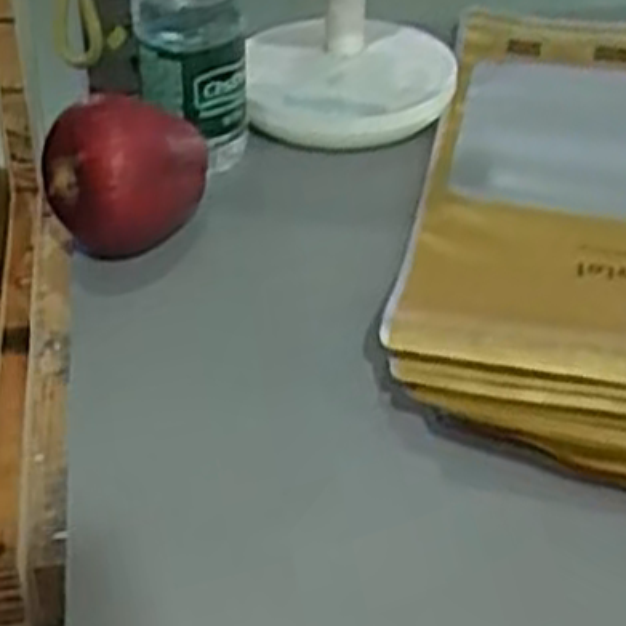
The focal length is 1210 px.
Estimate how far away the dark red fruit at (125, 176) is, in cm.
62.3
